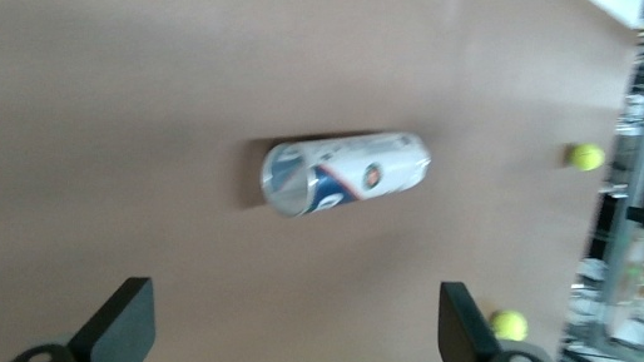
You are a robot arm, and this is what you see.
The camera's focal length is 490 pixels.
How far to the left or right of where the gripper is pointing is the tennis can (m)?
Right: 0.030 m.

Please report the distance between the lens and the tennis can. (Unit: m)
0.522 m.

